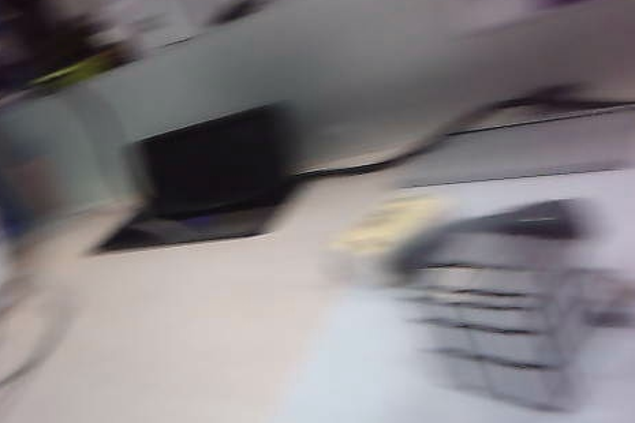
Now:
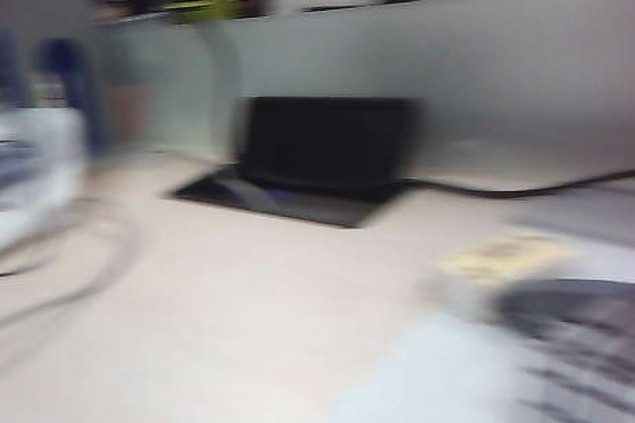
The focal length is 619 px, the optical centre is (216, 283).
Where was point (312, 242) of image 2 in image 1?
[230, 256]
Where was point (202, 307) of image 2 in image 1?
[137, 348]
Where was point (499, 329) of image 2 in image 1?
[401, 289]
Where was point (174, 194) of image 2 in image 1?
[98, 250]
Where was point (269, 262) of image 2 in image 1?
[194, 287]
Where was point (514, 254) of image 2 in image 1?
[396, 217]
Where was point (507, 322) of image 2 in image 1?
[409, 280]
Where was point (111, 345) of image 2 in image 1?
[58, 410]
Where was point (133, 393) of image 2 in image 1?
out of view
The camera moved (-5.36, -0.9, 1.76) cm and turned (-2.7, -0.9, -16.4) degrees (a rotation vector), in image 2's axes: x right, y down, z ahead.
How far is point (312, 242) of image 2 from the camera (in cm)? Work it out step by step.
In image 1: (230, 256)
Lens distortion: small
Corrected for the turn = (230, 256) rotated by (2.7, 0.9, 16.4) degrees = (251, 234)
Shift in x = 251 - 312 = -61 px
Pixels from centre = 251 - 216 = 35 px
Depth = (focal length · move right - pixels from centre · move ahead) / shift = (619 · (-5.36) - 35 · 1.76) / (-61) = (-3317.84 - 61.6) / (-61) = -3379.44 / (-61) = 55.4 cm
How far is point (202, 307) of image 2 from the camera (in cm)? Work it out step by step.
In image 1: (137, 348)
Lens distortion: small
Corrected for the turn = (137, 348) rotated by (2.7, 0.9, 16.4) degrees = (136, 296)
Shift in x = 136 - 202 = -66 px
Pixels from centre = 136 - 216 = -80 px
Depth = (focal length · move right - pixels from centre · move ahead) / shift = (619 · (-5.36) - (-80) · 1.76) / (-66) = (-3317.84 - (-140.8)) / (-66) = -3177.04 / (-66) = 48.1 cm
